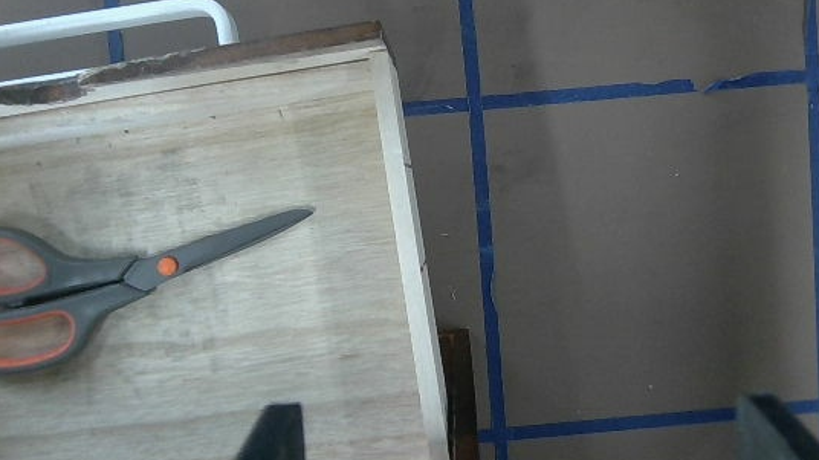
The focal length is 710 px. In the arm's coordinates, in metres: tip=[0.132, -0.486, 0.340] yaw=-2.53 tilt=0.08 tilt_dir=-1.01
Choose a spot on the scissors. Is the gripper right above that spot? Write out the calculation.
Scissors: pixel (54, 297)
Going straight down, the gripper lands at: (480, 227)
Gap right in the image ~ -0.231 m
Gap up in the image ~ -0.018 m
Image right, in the arm's axes = (cos(yaw), sin(yaw)) = (cos(-2.53), sin(-2.53)) = (-0.819, -0.574)
Image up, in the arm's axes = (-sin(yaw), cos(yaw)) = (0.574, -0.819)
Move = gap right * image right + gap up * image up = -0.231 * (-0.819, -0.574) + (-0.018) * (0.574, -0.819) = (0.179, 0.147) m
Target = tip + move = (0.132, -0.486) + (0.179, 0.147) = (0.311, -0.339) m
Length of the move = sqrt(0.179**2 + 0.147**2) = 0.232 m
Lined up (within 0.02 m)? 0.232 >= 0.02, so no
